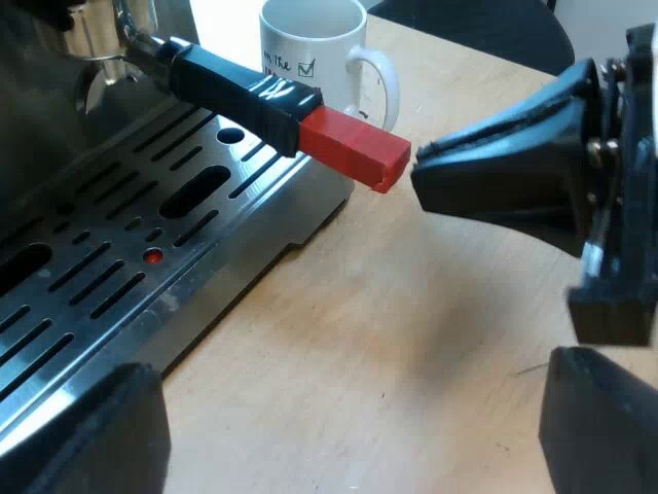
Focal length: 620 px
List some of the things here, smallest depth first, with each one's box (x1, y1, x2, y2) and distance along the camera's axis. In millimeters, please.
silver espresso machine: [0, 0, 354, 455], 370 mm
white mug: [260, 0, 400, 131], 445 mm
black chair: [370, 0, 575, 75], 1018 mm

